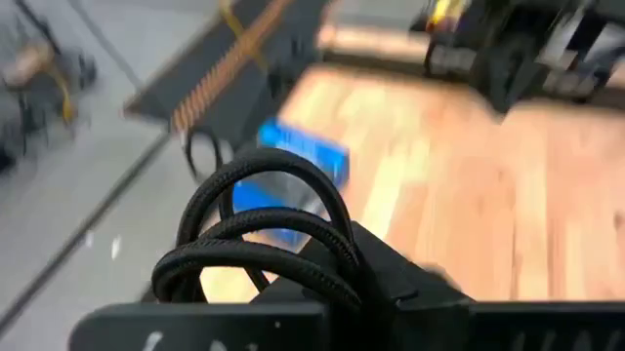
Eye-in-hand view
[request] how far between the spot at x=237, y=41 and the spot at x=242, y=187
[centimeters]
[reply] 235.5 centimeters
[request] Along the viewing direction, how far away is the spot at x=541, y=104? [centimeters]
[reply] 65.0 centimeters
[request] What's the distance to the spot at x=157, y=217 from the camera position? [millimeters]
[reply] 1648 millimeters
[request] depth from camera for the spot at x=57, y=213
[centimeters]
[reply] 175.9 centimeters
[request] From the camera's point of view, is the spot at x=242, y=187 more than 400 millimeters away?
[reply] yes
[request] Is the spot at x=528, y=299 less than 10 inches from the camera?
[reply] no
